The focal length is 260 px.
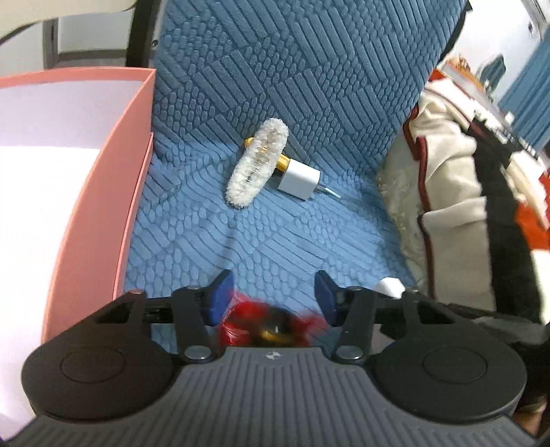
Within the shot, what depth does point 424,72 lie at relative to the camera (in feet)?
0.948

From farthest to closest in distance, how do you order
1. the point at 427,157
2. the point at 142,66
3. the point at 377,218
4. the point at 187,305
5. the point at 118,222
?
the point at 377,218, the point at 427,157, the point at 142,66, the point at 118,222, the point at 187,305

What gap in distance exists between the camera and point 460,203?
0.879 feet

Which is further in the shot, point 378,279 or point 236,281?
point 378,279

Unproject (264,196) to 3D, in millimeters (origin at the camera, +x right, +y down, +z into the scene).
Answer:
(-12, -27, 341)

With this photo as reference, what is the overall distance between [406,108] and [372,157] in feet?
0.340

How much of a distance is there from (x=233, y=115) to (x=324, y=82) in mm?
128

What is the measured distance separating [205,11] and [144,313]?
0.285 m

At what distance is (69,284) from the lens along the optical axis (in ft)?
0.302

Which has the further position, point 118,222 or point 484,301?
point 484,301

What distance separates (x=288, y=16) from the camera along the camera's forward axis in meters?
0.228

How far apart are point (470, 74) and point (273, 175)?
2.479 metres

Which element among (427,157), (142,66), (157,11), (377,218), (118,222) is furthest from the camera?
(377,218)

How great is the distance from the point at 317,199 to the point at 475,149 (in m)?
0.266

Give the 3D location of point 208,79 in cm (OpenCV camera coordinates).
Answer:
(-7.7, -16.3, 26.8)

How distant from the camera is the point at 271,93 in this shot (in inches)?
11.88

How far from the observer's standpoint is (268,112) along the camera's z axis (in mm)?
324

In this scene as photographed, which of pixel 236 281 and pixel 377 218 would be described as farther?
pixel 377 218

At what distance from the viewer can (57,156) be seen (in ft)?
0.840

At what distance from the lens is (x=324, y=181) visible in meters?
0.402

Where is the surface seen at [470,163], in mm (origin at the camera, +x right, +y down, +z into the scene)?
(283, -77, 286)

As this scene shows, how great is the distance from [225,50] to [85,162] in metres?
0.228

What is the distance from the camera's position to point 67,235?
0.302 feet
